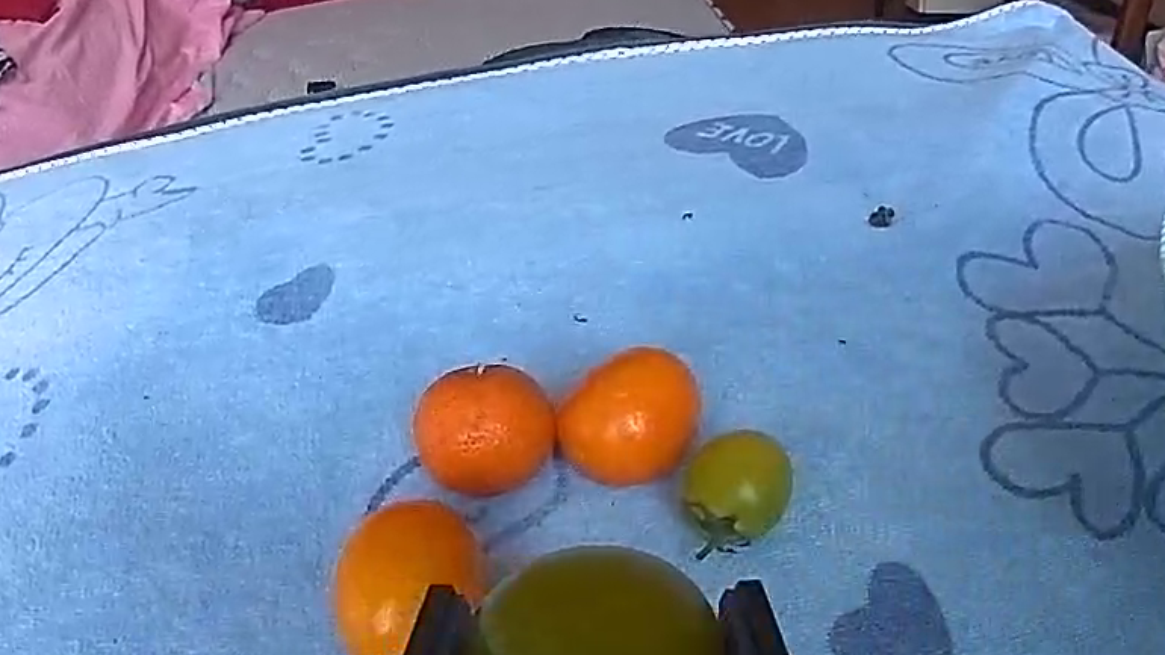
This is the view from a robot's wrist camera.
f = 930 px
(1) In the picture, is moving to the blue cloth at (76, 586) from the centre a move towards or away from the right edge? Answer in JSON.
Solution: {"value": "away from"}
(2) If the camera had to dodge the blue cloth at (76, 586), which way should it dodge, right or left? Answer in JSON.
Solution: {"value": "right"}
